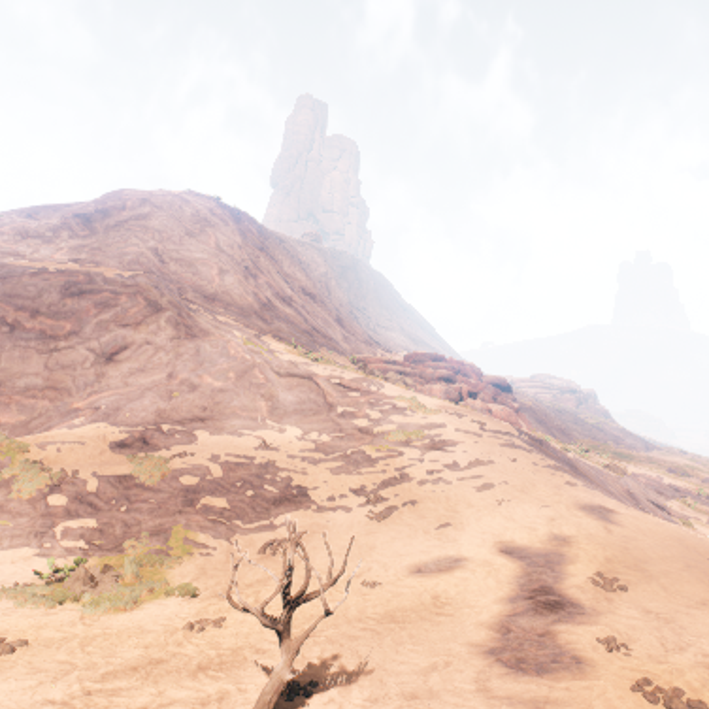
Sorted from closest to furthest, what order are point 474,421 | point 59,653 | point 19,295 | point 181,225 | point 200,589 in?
point 59,653 → point 200,589 → point 474,421 → point 19,295 → point 181,225

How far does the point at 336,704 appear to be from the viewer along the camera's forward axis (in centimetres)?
749

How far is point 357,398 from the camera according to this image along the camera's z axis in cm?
2413

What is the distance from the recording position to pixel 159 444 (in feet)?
65.4

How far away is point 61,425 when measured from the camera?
846 inches

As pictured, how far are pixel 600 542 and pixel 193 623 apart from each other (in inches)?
349

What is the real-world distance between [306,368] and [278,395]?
2903mm

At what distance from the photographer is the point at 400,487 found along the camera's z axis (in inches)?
688

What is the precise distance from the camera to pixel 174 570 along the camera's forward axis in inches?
535

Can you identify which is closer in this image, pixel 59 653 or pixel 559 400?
pixel 59 653

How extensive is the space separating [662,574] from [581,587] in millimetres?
2047

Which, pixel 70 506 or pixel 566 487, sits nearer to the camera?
pixel 70 506

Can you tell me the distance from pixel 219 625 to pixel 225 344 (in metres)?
17.0

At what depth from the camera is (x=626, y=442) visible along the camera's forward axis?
63.2 meters

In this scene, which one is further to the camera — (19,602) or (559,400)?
(559,400)

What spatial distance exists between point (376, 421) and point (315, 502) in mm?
5817

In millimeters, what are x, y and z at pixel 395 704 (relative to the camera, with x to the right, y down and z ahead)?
(511, 3984, 7567)

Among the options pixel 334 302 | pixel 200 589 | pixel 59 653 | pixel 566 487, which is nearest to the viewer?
pixel 59 653

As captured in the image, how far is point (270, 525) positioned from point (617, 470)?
79.8 feet

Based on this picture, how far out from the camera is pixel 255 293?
4013 centimetres

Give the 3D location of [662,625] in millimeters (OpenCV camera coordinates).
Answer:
(5042, 4324, 10114)

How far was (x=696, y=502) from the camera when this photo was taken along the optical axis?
34.8 meters

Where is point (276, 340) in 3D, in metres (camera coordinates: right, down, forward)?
(-4.22, -0.97, 34.06)
